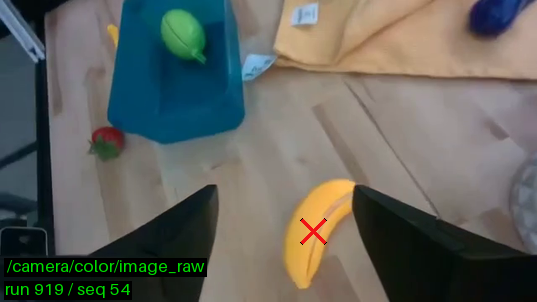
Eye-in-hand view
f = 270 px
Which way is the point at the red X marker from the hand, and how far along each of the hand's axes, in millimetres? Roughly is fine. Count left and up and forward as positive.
-24, -76, 79
